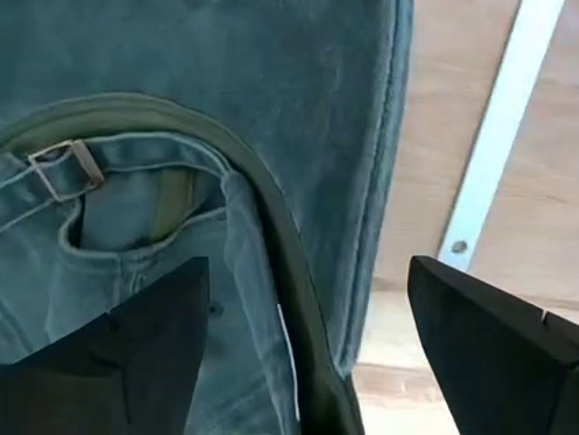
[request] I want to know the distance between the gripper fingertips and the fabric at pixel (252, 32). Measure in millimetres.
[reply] 90 mm.
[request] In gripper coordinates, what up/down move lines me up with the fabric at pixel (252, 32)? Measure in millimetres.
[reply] Up: 56 mm.
